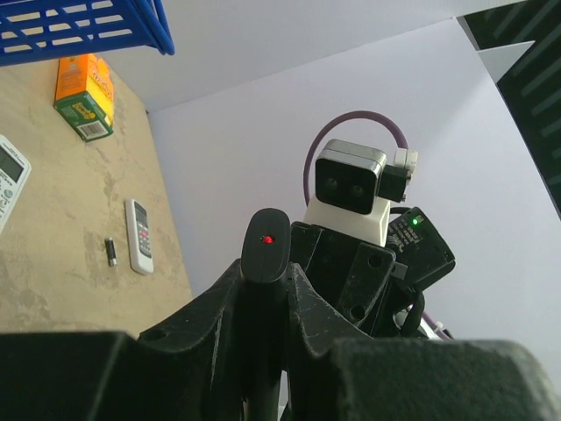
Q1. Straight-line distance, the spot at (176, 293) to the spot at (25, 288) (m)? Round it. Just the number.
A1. 0.40

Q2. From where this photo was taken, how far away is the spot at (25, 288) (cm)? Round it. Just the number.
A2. 33

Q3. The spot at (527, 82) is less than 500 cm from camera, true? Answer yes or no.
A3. Yes.

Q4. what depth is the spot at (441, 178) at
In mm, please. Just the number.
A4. 869

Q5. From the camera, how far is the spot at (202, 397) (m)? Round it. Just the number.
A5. 0.06

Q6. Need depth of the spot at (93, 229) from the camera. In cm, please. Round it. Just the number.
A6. 48

